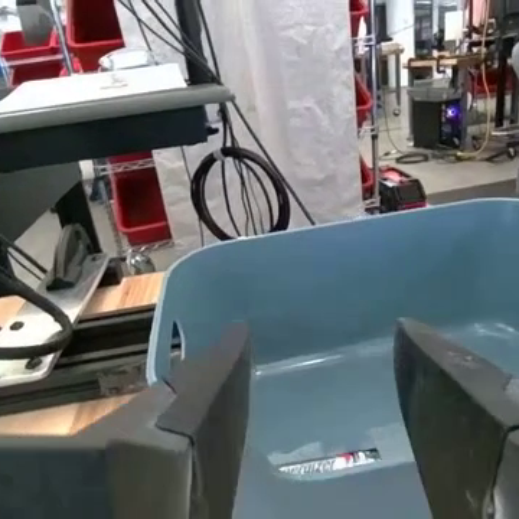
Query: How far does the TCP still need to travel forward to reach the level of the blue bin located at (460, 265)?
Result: Approximately 159 mm.
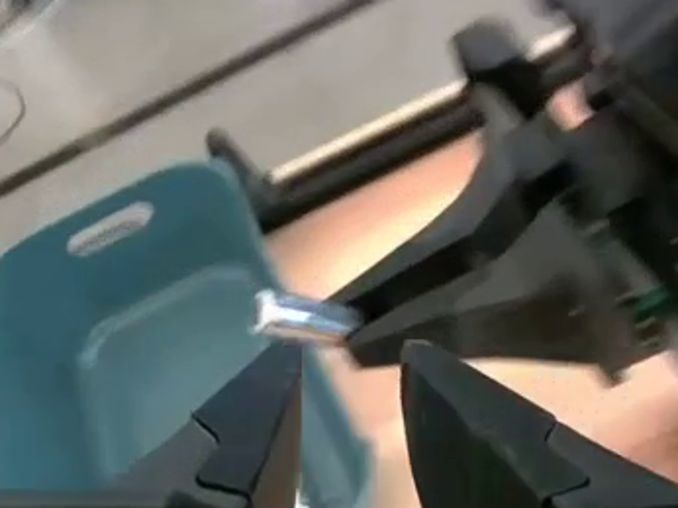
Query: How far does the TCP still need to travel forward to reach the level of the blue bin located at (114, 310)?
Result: Approximately 250 mm.
